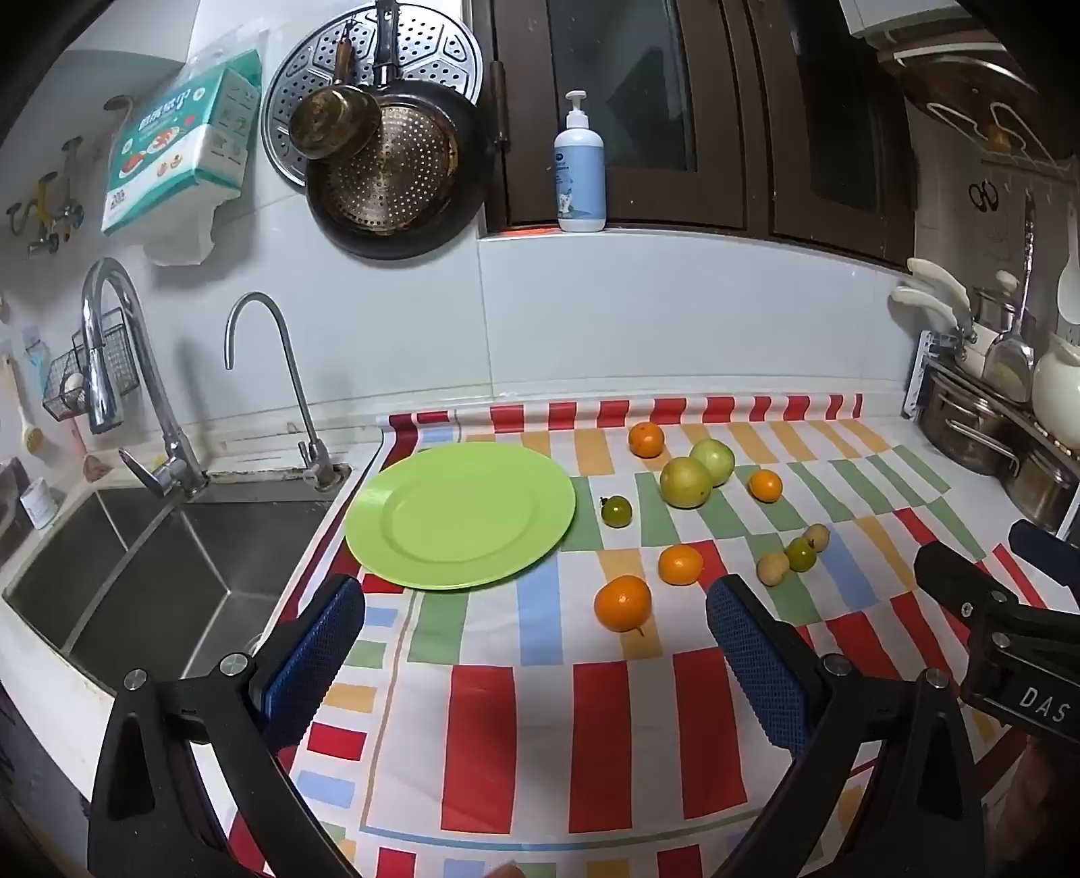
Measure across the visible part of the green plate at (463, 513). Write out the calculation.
Actual span ≈ 21.8 cm
Opposite edges: (347, 543), (572, 487)
Apparent span = √((572 − 347)² + (543 − 487)²) = 232 px
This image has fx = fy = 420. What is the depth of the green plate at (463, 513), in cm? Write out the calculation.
Depth = focal length × actual span ÷ apparent span = 420 × 21.8 ÷ 232 = 39.5 cm
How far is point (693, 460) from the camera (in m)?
0.375
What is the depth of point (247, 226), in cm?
39.3
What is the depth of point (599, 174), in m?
0.403
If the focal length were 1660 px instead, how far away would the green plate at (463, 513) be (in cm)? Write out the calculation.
Depth = focal length × actual span ÷ apparent span = 1660 × 21.8 ÷ 232 = 156.0 cm
